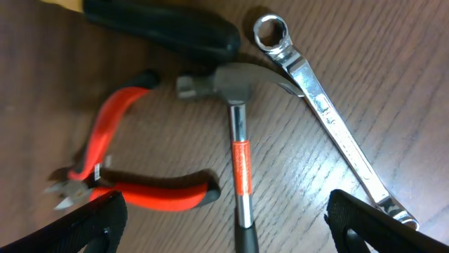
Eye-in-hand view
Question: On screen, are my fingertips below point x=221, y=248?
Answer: No.

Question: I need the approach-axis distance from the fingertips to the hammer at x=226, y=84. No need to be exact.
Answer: 4 cm ahead.

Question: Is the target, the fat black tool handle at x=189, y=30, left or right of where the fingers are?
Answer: For the fat black tool handle at x=189, y=30, it's left.

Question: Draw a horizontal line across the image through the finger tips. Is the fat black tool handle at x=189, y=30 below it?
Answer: No.

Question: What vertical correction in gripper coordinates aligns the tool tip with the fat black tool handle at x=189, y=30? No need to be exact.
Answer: The up/down offset of the fat black tool handle at x=189, y=30 from the tool axis, in the tool frame, is 7 cm up.

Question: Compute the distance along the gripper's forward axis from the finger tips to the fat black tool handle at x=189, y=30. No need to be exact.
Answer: Still 4 cm.

